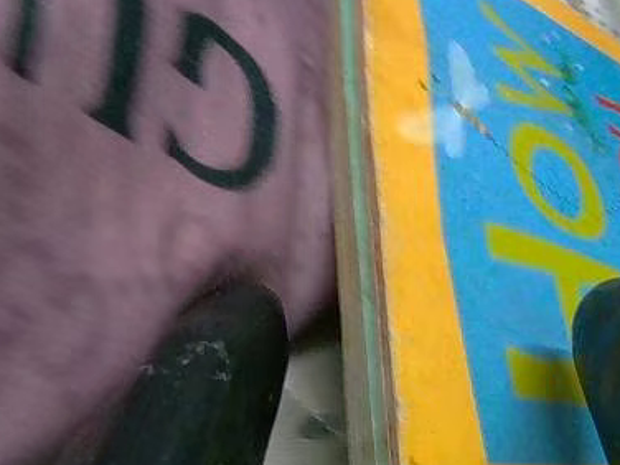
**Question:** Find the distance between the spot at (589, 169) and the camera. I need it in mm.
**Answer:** Approx. 159 mm.

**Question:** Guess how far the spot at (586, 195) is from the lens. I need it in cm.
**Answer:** Approx. 15.1 cm.

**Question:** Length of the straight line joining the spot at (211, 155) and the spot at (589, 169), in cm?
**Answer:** Approx. 10.2 cm.

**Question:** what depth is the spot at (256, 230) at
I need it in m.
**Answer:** Approx. 0.103 m.

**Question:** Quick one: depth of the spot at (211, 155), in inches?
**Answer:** Approx. 3.9 in.

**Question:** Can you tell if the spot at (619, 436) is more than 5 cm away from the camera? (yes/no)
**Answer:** Yes.

